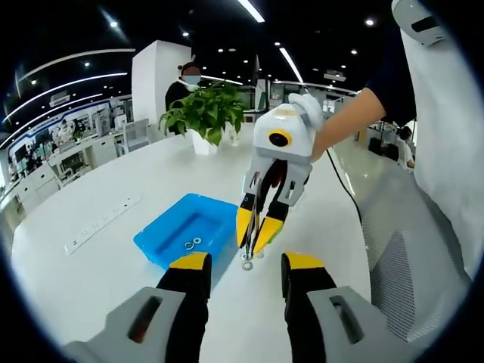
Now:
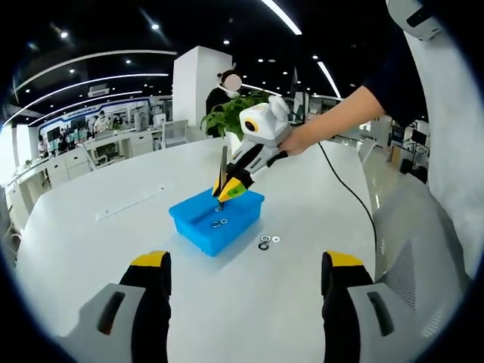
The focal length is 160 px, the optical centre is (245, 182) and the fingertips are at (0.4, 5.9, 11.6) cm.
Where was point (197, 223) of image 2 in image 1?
[165, 249]
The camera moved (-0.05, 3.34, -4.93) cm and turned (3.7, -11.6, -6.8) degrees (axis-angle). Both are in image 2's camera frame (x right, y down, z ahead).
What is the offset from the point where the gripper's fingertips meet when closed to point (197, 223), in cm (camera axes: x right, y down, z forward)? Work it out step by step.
Same point in image 1: (165, 249)
Lens distortion: too large to triangulate
Estimated depth ≈ 32.2 cm
Right of the camera ≈ -10.1 cm
Down from the camera ≈ 8.8 cm
From the fingertips = (right, down, depth) - fingertips = (-10.1, 8.8, 32.2) - (0.4, 5.9, 11.6) = (-10.5, 2.9, 20.6) cm
Between the fingers? no
